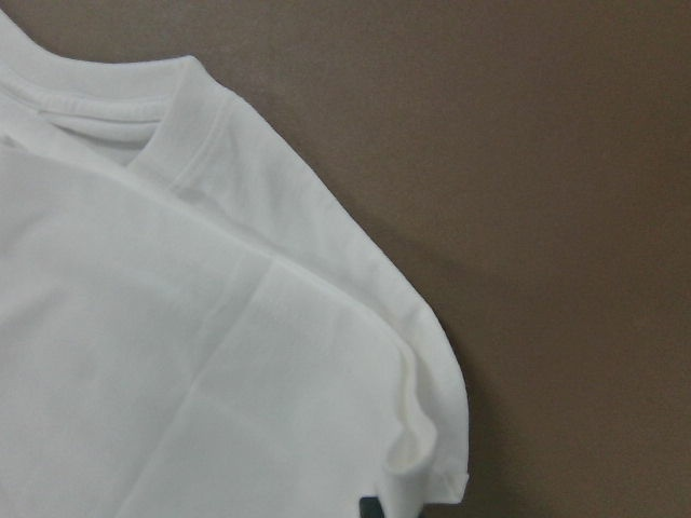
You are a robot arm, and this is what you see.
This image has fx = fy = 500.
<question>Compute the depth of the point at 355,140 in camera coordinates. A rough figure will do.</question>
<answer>about 200 mm</answer>
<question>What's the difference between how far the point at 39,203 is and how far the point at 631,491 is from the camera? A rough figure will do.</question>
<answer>about 51 mm</answer>
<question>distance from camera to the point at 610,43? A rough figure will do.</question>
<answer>about 185 mm</answer>
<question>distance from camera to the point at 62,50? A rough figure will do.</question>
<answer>about 233 mm</answer>
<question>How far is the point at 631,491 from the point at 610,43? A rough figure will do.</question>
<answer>about 161 mm</answer>
